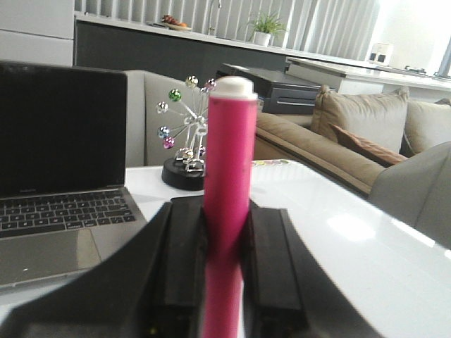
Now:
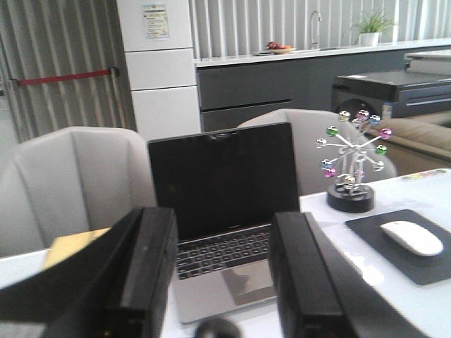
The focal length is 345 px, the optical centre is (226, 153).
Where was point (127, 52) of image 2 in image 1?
out of view
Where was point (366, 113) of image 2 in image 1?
[215, 84]
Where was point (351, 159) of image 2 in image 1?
[194, 132]
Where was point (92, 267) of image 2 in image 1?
on the gripper
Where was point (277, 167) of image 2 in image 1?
[101, 124]
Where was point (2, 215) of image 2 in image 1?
out of view
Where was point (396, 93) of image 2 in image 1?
[270, 89]
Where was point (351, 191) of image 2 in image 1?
[188, 166]
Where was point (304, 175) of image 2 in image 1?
[153, 148]
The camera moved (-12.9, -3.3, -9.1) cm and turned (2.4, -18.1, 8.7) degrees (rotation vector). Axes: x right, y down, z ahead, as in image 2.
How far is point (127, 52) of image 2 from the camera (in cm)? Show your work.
In image 1: out of view, so can't triangulate
Depth by eye ≈ 293.3 cm
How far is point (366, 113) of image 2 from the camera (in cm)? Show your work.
In image 1: (215, 84)
Lens distortion: small
Without the rotation = (215, 84) rotated by (-2.4, 18.1, -8.7) degrees = (316, 91)
Disparity in x = 316 − 366 = -50 px
Pixels from centre = 316 − 226 = 90 px
Depth = (focal length × move right − pixels from centre × move ahead) / disparity = (345 × (-12.9) − 90 × (-9.1)) / (-50) = (-4450.5 − (-819)) / (-50) = -3631.5 / (-50) = 72.6 cm
